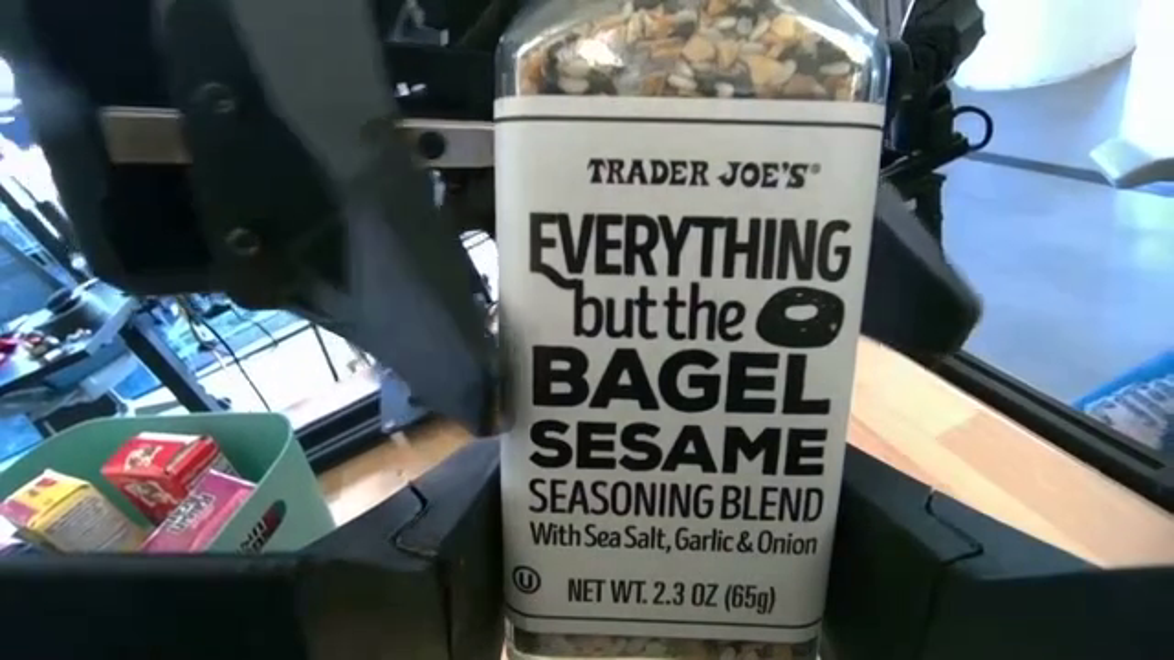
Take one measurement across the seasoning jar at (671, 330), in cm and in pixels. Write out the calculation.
Real span ≈ 4.1 cm
Edge pixels: (501, 330), (857, 330)
Span in pixels = 857 - 501 = 356 px
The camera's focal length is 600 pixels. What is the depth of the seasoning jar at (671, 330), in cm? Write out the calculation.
Depth = focal length · real span / span in pixels = 600 · 4.1 / 356 = 6.9 cm
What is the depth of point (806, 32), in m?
0.06
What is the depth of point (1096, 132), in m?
2.20
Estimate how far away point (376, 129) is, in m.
0.09
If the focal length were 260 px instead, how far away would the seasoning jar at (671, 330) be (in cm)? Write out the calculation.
Depth = focal length · real span / span in pixels = 260 · 4.1 / 356 = 3.0 cm
